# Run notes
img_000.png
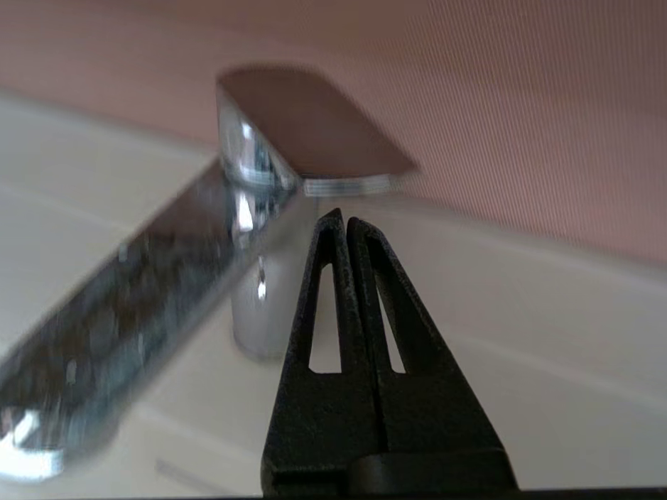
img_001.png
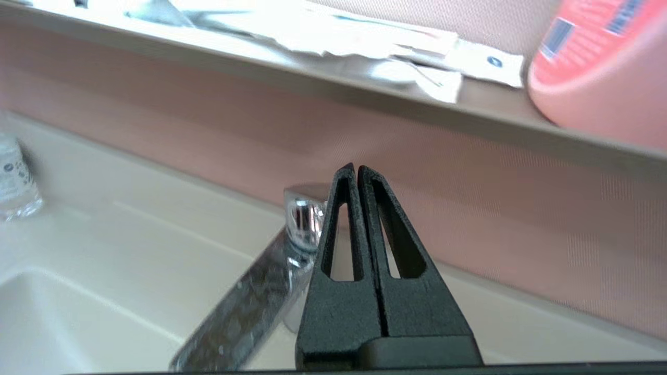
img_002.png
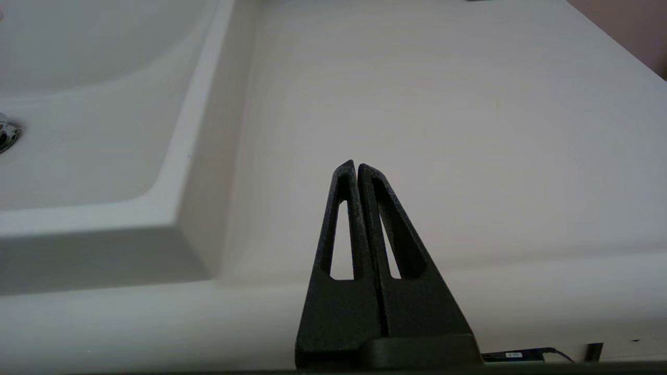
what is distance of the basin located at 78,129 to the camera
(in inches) 13.8
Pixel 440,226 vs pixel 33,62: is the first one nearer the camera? Yes
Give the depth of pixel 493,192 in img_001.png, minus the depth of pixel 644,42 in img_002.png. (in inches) -13.6
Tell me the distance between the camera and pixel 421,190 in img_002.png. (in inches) 9.4
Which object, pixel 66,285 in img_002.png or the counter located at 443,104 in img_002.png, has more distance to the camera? counter located at 443,104 in img_002.png
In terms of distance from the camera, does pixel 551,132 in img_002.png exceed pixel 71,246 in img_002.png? Yes
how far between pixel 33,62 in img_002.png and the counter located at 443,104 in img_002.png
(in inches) 19.1
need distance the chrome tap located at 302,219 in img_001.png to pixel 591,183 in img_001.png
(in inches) 8.0
